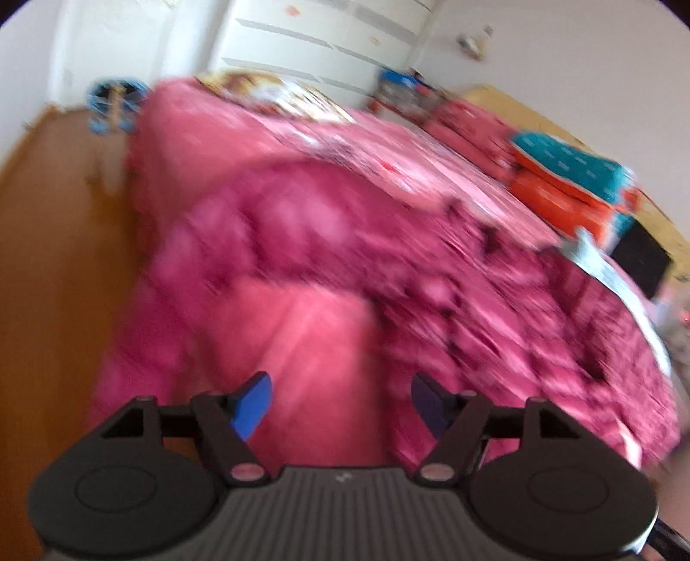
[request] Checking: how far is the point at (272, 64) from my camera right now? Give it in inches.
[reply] 71.3 inches
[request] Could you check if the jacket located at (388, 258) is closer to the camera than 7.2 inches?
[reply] no
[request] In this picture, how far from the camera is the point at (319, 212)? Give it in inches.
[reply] 10.6 inches
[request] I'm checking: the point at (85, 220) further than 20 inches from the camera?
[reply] yes
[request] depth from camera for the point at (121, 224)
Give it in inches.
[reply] 35.1 inches
